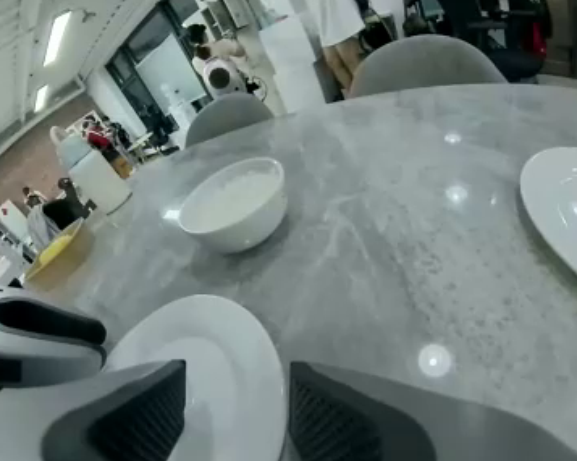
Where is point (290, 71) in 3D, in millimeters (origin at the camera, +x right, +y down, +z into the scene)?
(76, -1727, 2449)

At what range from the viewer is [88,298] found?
9.72 inches

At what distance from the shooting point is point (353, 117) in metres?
0.343

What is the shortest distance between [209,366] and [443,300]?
148mm

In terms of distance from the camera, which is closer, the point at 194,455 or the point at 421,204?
the point at 194,455

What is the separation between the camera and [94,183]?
41.0cm

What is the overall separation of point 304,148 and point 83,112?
614.5 centimetres

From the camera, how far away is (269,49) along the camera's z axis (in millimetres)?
2340

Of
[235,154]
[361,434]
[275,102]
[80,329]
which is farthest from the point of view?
[275,102]

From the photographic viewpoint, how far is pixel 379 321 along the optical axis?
0.136m

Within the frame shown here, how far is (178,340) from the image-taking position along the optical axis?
0.155 metres

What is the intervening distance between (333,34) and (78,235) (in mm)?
2251

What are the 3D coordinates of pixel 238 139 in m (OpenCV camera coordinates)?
(-0.092, -0.176, 0.448)

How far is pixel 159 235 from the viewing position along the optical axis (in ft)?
0.967

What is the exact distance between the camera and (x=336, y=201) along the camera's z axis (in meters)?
0.224

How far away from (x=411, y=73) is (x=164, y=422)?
57.5 cm

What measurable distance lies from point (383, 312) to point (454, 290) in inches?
1.76

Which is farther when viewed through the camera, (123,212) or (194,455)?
(123,212)

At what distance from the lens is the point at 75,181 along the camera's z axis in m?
0.388

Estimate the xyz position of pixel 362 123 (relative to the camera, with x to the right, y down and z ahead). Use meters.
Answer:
(0.103, -0.143, 0.320)

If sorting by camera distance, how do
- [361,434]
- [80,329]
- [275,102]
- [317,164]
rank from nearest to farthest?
1. [361,434]
2. [80,329]
3. [317,164]
4. [275,102]

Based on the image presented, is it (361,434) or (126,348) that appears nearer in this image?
(361,434)

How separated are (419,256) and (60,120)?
625.9cm
